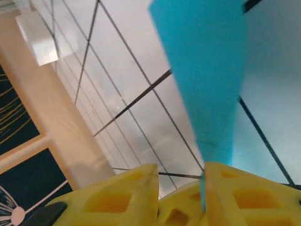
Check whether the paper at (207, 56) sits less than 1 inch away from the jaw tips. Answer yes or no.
No.
